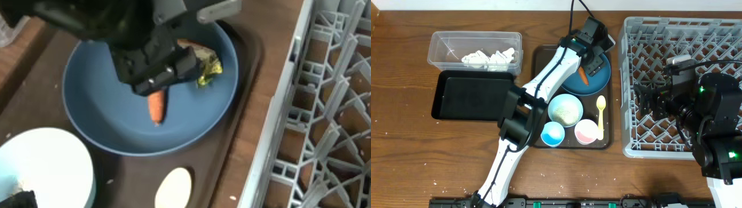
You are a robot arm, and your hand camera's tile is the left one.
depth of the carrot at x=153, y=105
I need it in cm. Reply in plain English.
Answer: The carrot at x=153, y=105 is at a depth of 43.6 cm.
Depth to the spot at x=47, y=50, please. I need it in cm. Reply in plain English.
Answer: The estimated depth of the spot at x=47, y=50 from the camera is 52.0 cm.
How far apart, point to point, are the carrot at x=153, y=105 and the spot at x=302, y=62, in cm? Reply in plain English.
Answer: The segment joining the carrot at x=153, y=105 and the spot at x=302, y=62 has a length of 18.6 cm.
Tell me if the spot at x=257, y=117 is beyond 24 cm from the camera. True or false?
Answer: True
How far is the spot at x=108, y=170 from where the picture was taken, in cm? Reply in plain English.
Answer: The camera is separated from the spot at x=108, y=170 by 42.9 cm.
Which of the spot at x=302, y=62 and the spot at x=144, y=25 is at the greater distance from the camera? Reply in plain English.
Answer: Comparing the spot at x=144, y=25 and the spot at x=302, y=62, the more distant object is the spot at x=302, y=62.
